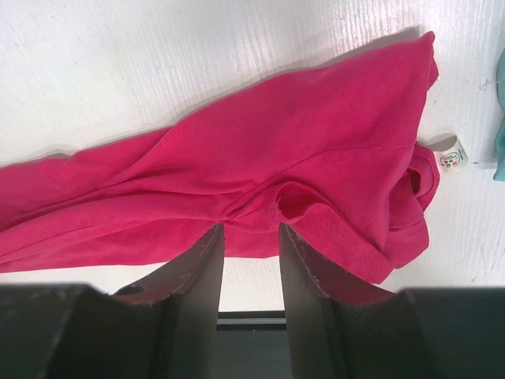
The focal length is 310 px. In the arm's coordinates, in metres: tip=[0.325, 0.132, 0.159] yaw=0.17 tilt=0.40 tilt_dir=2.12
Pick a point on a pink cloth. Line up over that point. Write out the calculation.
Pink cloth: pixel (312, 150)
Where the gripper would land: (274, 147)
Error right in the picture ≈ 0.030 m
Error up in the picture ≈ -0.002 m
Picture right, in the arm's axes = (cos(yaw), sin(yaw)) = (cos(0.17), sin(0.17)) = (0.986, 0.169)
Picture up, in the arm's axes = (-sin(yaw), cos(yaw)) = (-0.169, 0.986)
Move = error right × picture right + error up × picture up = 0.030 × (0.986, 0.169) + (-0.002) × (-0.169, 0.986) = (0.030, 0.003) m
Goal = tip + move = (0.325, 0.132) + (0.030, 0.003) = (0.355, 0.135) m
Distance to move = √(0.030² + 0.003²) = 0.030 m
Lined up before moving (within 0.02 m)? 0.030 ≥ 0.02, so no
